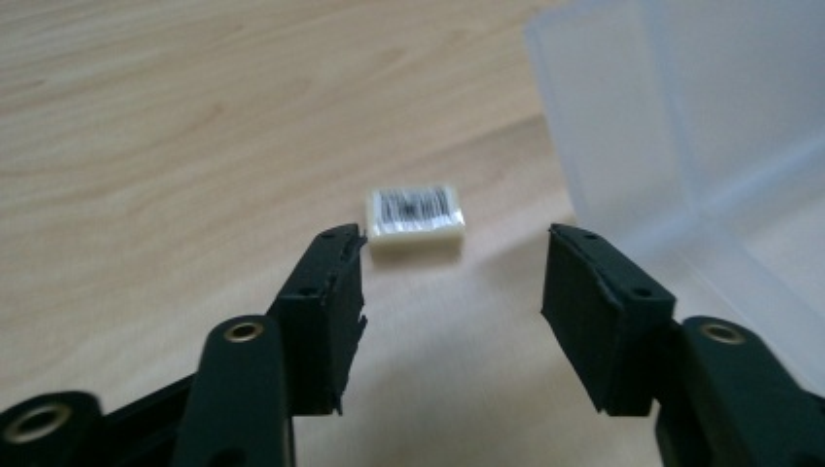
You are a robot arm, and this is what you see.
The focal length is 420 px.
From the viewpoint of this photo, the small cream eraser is 14.8 cm away.
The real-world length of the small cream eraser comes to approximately 3.3 cm.
